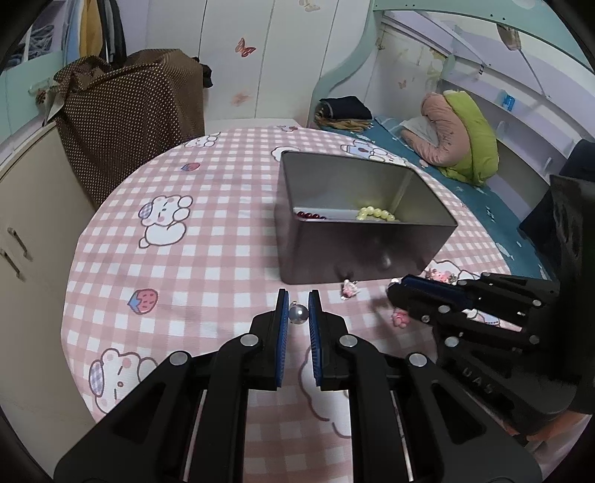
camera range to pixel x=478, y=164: 101.9 cm
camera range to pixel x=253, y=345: 7.5 cm
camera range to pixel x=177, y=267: 16.9 cm
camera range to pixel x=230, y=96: 118.6 cm
